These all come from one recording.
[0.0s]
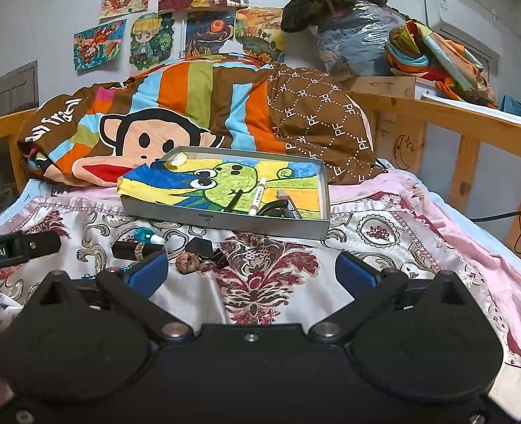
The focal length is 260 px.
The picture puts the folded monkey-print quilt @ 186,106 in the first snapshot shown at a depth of 0.715 metres.
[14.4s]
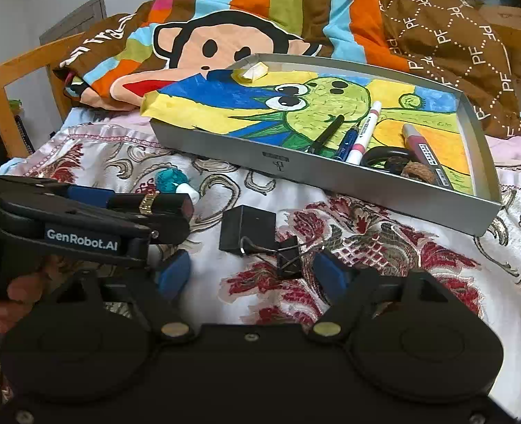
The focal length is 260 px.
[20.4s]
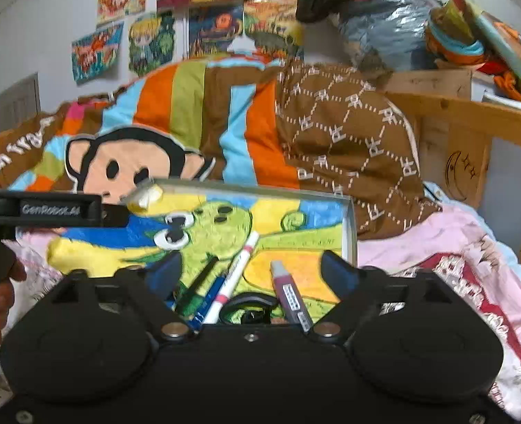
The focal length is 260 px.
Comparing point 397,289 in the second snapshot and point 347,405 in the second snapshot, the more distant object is point 397,289 in the second snapshot.
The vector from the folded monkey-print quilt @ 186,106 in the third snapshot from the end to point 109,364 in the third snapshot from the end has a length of 0.782 metres.
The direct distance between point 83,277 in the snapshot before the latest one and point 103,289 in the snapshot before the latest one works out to 0.010 metres.
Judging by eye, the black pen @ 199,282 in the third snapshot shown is 0.263 metres from the camera.
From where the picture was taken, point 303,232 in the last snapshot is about 0.332 metres away.
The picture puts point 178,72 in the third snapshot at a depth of 0.546 metres.
